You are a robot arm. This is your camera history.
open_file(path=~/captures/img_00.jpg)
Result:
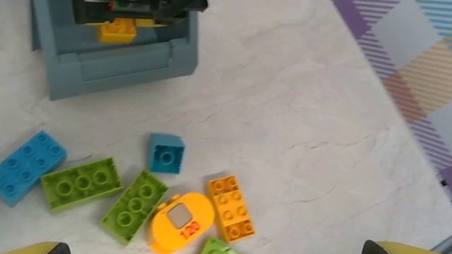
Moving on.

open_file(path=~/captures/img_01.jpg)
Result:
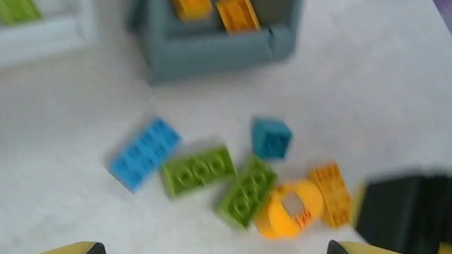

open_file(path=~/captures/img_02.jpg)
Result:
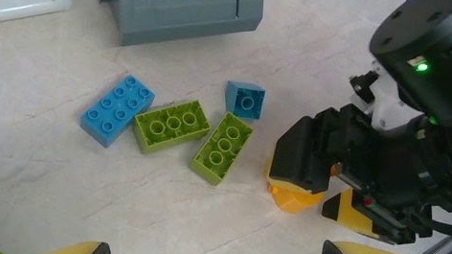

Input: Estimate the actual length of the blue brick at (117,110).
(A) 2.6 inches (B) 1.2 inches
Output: A
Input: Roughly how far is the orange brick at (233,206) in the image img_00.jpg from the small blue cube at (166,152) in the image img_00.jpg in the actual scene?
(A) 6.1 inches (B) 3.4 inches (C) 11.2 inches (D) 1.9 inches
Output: B
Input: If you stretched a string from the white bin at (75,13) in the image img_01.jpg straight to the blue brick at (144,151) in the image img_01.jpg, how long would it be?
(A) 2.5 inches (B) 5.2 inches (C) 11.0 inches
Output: B
